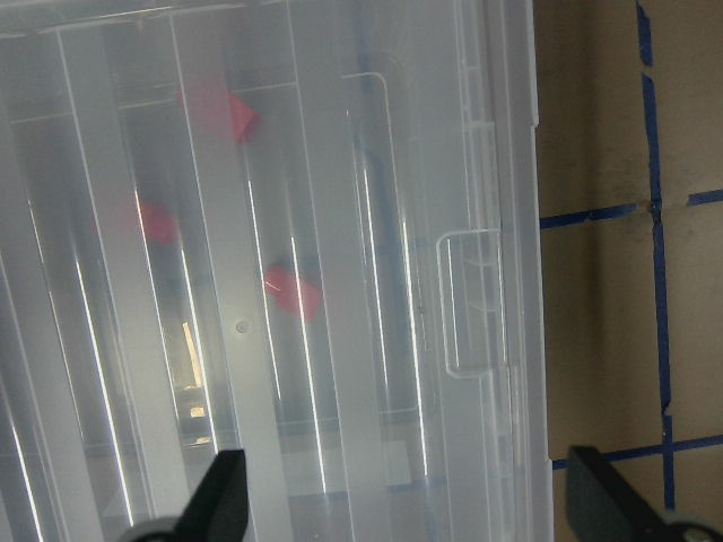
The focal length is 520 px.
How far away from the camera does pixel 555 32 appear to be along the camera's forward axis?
440mm

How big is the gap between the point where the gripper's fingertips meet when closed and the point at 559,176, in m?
0.370

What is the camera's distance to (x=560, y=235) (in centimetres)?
47.2

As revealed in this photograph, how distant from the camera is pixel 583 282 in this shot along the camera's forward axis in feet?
1.577

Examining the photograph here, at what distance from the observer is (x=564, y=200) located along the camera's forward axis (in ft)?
1.531

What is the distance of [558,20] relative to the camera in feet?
1.436

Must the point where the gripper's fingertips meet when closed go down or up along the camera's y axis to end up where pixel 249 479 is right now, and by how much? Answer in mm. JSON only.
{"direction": "down", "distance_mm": 101}

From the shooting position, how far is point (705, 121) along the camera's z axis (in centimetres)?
45.4

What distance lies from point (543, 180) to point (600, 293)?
119 mm

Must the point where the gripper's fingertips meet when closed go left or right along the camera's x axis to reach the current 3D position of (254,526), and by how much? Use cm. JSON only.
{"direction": "left", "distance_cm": 9.9}

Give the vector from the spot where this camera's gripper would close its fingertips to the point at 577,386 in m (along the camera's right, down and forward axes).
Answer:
(0.190, 0.054, 0.340)

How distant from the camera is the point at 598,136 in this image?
0.456 metres

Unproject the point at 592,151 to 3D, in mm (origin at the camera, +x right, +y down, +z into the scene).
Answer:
(197, -102, 459)

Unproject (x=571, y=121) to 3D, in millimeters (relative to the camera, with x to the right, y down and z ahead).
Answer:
(176, -127, 454)

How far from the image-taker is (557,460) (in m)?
0.514

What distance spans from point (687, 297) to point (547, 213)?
156 millimetres

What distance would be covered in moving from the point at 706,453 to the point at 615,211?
0.264 metres

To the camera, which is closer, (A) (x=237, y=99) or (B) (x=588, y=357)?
(A) (x=237, y=99)

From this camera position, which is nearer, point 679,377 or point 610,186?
point 610,186

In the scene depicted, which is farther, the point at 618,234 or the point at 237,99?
the point at 618,234

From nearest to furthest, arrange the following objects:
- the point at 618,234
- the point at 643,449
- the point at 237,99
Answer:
the point at 237,99 < the point at 618,234 < the point at 643,449

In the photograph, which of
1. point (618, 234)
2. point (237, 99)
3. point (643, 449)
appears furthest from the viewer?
point (643, 449)

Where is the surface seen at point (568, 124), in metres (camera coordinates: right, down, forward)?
(0.175, -0.124, 0.454)

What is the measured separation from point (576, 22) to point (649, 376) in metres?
0.330

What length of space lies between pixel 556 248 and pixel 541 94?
13.7cm

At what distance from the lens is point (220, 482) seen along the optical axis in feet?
0.410

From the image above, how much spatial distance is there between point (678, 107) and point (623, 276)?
15.4 centimetres
